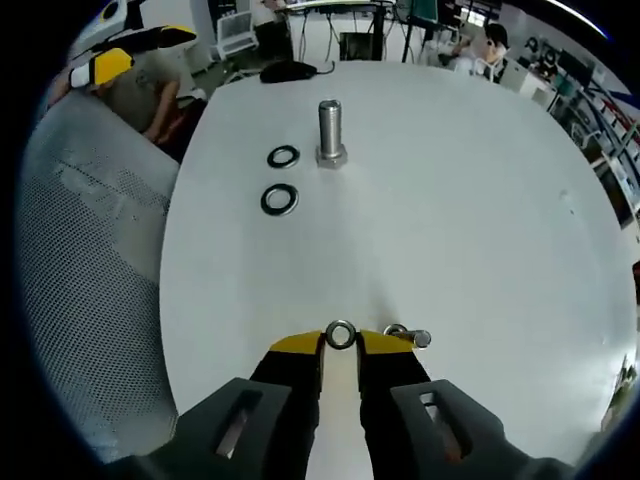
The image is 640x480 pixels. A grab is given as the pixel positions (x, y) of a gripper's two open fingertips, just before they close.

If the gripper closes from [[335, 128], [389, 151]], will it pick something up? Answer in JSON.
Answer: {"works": false, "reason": "finger_hits_object"}

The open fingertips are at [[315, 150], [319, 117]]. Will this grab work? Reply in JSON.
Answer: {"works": true}

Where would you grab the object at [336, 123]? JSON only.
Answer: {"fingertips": [[297, 132], [364, 133]]}

